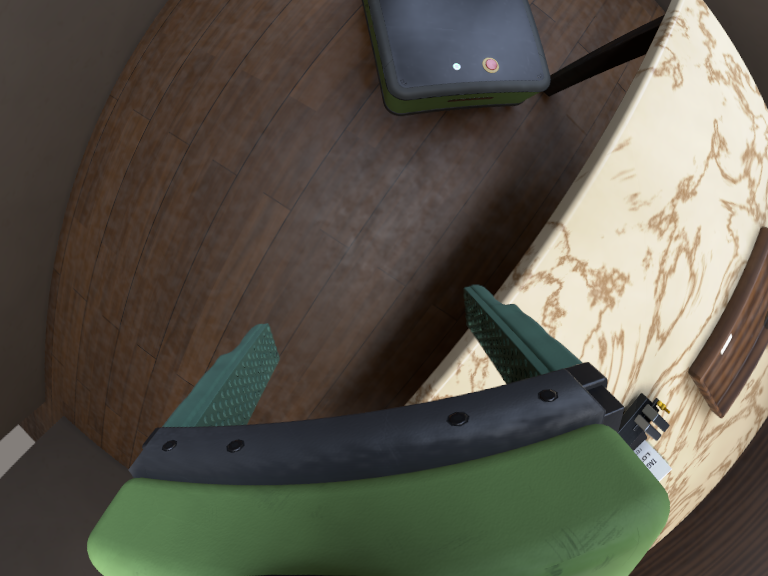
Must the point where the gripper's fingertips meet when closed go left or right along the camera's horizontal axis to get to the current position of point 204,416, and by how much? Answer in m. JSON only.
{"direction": "left", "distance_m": 0.054}

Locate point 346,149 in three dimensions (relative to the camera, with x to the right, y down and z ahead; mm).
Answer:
(-125, -461, 1040)

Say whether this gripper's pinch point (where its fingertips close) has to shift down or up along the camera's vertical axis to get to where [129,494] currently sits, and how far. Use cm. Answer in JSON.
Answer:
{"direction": "down", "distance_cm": 2.4}

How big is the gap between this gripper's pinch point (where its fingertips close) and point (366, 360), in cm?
110.4

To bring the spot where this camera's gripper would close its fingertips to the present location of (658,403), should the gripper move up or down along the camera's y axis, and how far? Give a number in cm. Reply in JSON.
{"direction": "down", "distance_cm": 18.6}

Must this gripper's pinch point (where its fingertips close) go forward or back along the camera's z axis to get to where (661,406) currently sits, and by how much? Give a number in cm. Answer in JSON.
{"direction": "forward", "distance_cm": 24.7}

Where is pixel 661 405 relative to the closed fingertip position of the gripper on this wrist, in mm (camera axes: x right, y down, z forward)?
(514, 193, 248)

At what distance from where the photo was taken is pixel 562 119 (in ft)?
3.336

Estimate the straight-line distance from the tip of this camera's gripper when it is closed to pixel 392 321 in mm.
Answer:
1036

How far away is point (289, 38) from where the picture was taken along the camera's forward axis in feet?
2.991

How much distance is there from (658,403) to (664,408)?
0.020 m

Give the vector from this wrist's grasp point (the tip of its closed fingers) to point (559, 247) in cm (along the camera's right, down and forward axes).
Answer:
(24.2, -7.5, 21.5)

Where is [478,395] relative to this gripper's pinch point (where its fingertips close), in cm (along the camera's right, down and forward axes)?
(3.0, 0.3, -11.4)

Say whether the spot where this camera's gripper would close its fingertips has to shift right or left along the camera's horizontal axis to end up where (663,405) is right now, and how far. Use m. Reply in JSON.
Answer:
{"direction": "right", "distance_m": 0.517}

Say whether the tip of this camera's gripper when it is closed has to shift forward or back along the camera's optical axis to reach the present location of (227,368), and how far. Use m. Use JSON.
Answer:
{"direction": "back", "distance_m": 0.054}

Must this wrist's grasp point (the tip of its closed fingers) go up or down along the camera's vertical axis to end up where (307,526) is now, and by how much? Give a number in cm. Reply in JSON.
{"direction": "down", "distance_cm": 1.7}

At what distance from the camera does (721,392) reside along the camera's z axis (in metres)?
0.505

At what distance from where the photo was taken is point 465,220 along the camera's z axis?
1.119 m
